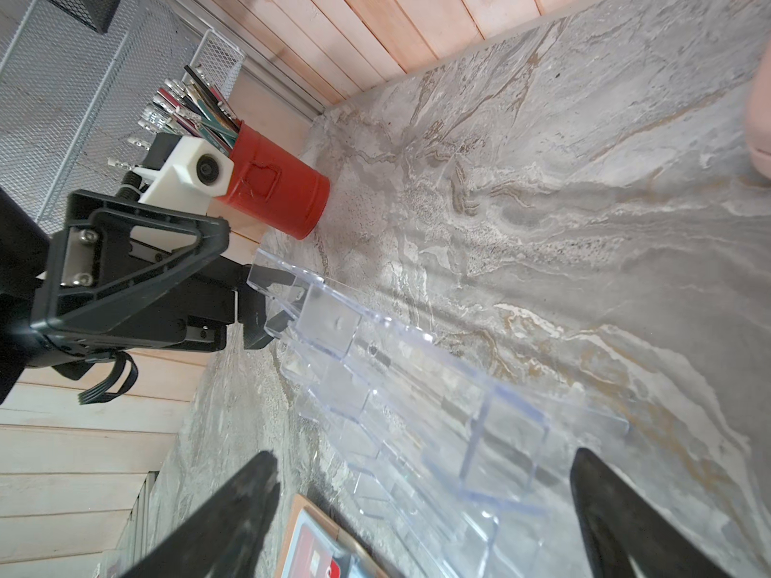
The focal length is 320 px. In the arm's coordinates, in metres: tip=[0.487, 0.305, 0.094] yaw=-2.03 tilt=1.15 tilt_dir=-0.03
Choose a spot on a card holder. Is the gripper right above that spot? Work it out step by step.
Card holder: at (388, 362)
Going straight down, the gripper lands at: (545, 474)
Gap right in the image ≈ -0.107 m
Gap up in the image ≈ 0.068 m
Image right, in the arm's axes = (cos(yaw), sin(yaw)) = (cos(-2.03), sin(-2.03)) = (-0.443, -0.896)
Image up, in the arm's axes = (-sin(yaw), cos(yaw)) = (0.896, -0.443)
Move = gap right × image right + gap up × image up = -0.107 × (-0.443, -0.896) + 0.068 × (0.896, -0.443) = (0.108, 0.066) m
Goal = tip + move = (0.487, 0.305) + (0.108, 0.066) = (0.595, 0.371) m
Length of the move = √(0.108² + 0.066²) = 0.127 m
Lined up (within 0.02 m)? 0.127 ≥ 0.02, so no
